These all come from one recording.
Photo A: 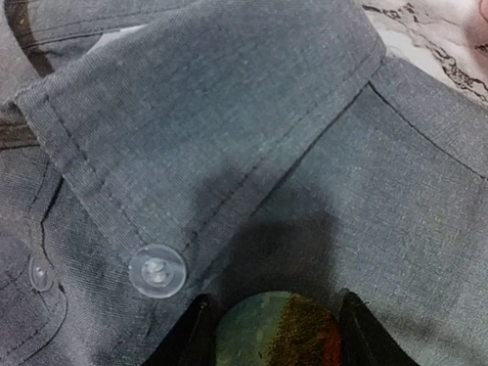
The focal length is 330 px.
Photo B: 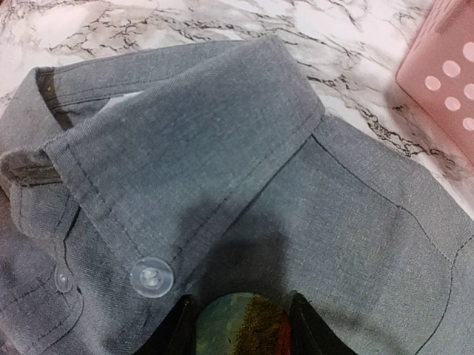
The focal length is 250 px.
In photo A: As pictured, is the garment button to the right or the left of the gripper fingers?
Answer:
left
